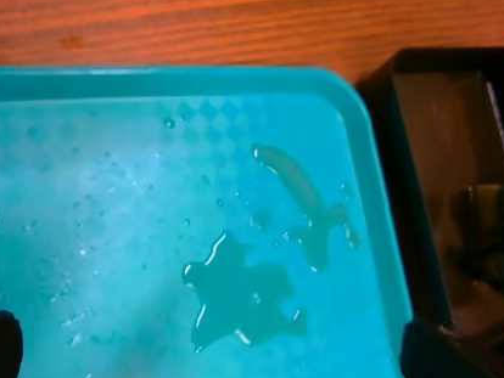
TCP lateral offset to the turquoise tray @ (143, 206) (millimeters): left by 43
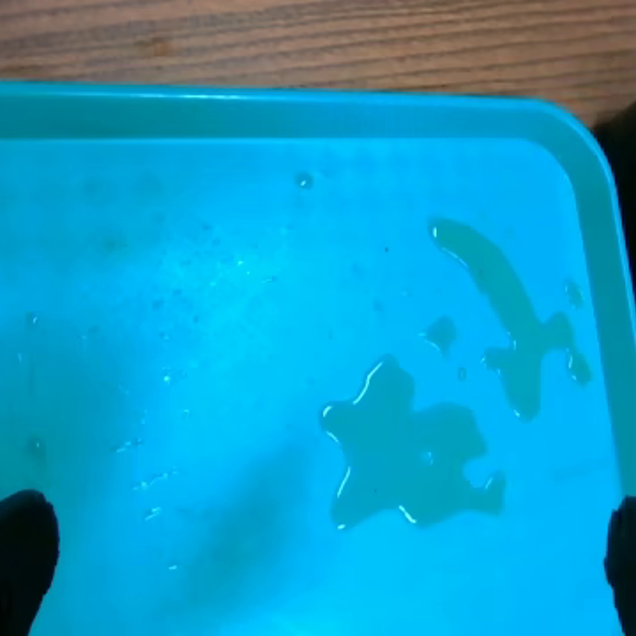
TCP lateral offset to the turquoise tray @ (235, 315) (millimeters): left by 38
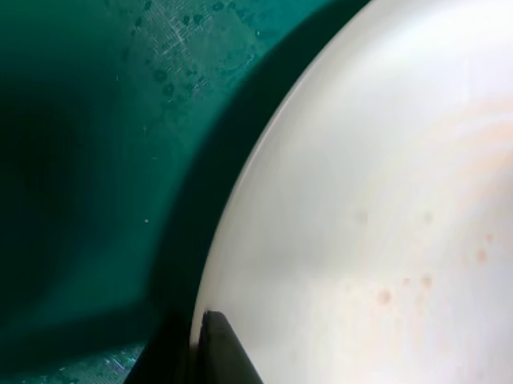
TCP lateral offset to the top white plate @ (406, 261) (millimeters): right by 56
